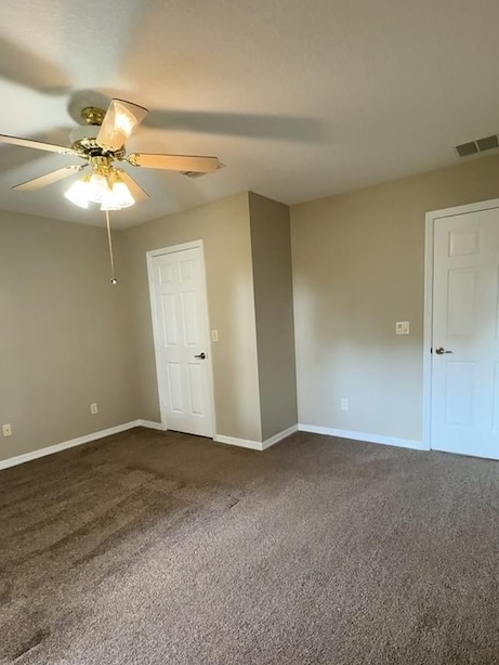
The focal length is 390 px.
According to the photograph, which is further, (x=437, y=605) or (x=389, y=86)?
(x=389, y=86)

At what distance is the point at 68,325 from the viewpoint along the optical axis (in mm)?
4293

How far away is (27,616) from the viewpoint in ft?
5.66

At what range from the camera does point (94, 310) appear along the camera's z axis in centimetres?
456

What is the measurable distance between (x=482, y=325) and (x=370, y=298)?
3.19 ft

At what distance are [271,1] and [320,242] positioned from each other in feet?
8.45

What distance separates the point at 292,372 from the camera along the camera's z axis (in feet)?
13.9

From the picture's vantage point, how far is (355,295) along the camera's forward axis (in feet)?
12.7

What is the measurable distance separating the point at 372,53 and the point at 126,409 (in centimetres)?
425

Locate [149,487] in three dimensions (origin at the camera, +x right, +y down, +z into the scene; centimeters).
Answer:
(-81, 128, 305)

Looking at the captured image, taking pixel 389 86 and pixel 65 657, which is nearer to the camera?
pixel 65 657

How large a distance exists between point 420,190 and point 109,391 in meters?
3.87

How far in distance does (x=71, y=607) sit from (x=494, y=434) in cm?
327

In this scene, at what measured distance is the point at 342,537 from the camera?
87.9 inches

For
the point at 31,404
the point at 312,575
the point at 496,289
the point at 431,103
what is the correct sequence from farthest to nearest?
the point at 31,404
the point at 496,289
the point at 431,103
the point at 312,575

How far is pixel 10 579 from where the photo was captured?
2003mm

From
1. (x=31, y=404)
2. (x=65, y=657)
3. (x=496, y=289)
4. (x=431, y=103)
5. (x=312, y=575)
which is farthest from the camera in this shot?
(x=31, y=404)

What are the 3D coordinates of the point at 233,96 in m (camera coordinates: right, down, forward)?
(-0.09, -1.22, 2.20)

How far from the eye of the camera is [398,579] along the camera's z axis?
1849 millimetres

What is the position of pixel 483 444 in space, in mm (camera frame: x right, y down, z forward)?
(1984, 966, 3235)

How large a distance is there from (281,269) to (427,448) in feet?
7.33

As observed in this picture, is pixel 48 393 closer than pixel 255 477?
No

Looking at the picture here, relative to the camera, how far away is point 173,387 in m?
4.56
